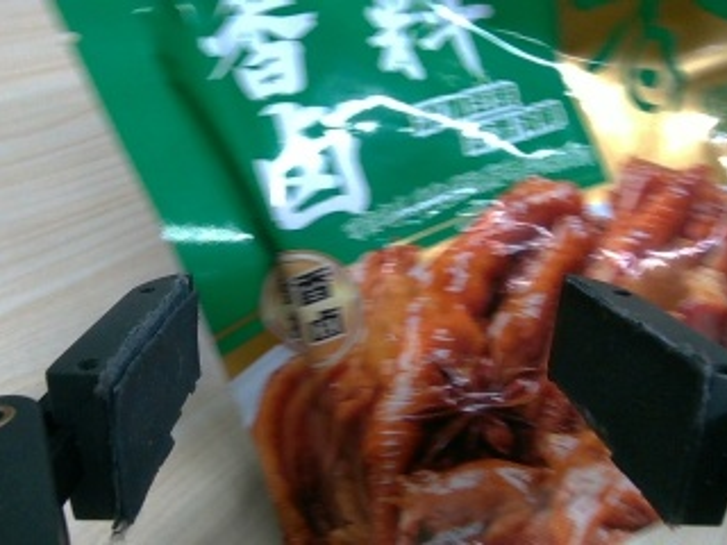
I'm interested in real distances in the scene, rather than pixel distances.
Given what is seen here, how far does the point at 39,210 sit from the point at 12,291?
0.119 feet

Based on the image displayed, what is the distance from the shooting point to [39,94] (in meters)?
0.206

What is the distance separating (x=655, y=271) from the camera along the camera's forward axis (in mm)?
102

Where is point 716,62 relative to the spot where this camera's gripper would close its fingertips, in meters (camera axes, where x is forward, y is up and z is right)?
(0.013, 0.059, 0.085)

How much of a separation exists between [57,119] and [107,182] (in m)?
0.044

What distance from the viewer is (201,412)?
5.69 inches

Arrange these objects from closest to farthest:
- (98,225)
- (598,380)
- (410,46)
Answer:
1. (598,380)
2. (410,46)
3. (98,225)

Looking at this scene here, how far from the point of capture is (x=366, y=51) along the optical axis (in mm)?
103

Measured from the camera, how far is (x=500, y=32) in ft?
0.312

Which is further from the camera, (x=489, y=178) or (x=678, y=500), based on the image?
(x=489, y=178)

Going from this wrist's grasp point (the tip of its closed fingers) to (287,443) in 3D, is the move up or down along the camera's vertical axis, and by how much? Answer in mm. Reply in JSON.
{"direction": "down", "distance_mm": 28}

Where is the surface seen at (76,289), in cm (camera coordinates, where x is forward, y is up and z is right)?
(15.6, -0.6, -9.4)

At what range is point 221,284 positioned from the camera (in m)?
0.089

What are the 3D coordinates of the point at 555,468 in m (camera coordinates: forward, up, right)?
(0.099, -0.039, 0.038)

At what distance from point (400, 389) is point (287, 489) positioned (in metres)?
0.043

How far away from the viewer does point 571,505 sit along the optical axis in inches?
3.91

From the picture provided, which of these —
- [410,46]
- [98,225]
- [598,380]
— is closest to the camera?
[598,380]

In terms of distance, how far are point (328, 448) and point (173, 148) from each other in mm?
69

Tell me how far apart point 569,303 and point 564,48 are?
0.050m

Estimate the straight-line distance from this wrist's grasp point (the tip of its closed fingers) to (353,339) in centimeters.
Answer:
1.2

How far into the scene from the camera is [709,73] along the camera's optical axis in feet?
0.417

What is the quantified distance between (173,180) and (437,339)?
0.210 feet

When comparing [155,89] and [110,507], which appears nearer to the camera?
[110,507]

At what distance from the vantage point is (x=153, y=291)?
0.087 metres

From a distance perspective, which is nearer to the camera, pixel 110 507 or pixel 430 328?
pixel 110 507

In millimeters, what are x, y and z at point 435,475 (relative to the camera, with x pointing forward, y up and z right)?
(104, -43, 15)

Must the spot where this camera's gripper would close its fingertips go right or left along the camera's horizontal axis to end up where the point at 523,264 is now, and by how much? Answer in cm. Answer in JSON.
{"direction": "right", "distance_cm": 2.8}
